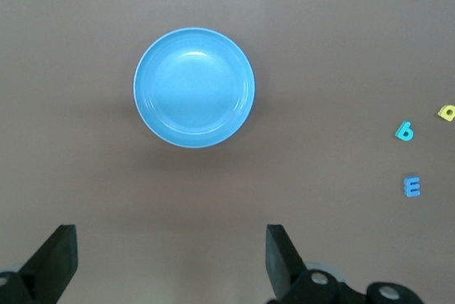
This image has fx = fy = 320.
What is the depth gap between the gripper fingertips and the empty blue plate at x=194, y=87, along the approach direction only? Measure in inches. ~15.1 inches
How much lateral travel brings the tool tip in line with the empty blue plate? Measure in inches. 0.5 inches to the right
Up or down, going by the wrist camera, to point the end effector at the empty blue plate? up
